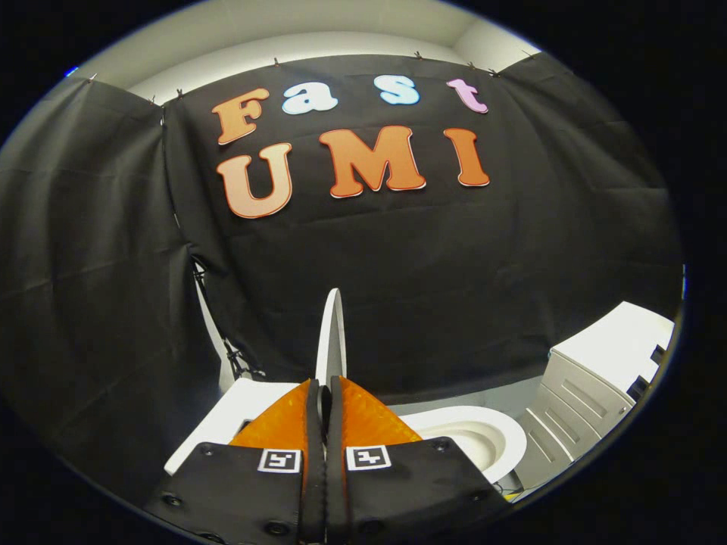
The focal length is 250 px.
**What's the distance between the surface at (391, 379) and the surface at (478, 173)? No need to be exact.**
124 centimetres

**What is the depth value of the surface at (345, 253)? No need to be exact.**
102 centimetres

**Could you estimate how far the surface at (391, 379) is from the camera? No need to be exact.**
120 centimetres

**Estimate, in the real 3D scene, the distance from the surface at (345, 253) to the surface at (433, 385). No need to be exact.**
96 centimetres

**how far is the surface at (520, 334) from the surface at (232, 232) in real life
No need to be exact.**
162 centimetres

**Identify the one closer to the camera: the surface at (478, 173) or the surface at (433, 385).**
the surface at (478, 173)

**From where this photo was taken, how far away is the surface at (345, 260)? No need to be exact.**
103 centimetres

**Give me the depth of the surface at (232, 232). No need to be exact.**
102 centimetres

